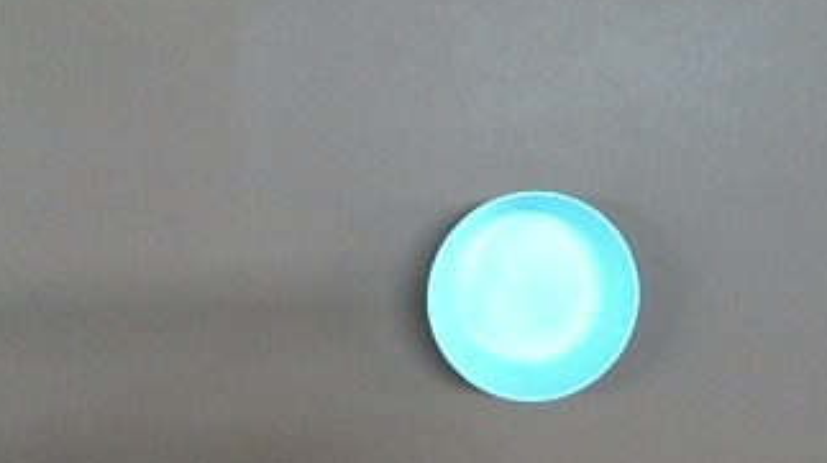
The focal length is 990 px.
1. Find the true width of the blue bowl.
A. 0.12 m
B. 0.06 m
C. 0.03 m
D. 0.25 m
A. 0.12 m
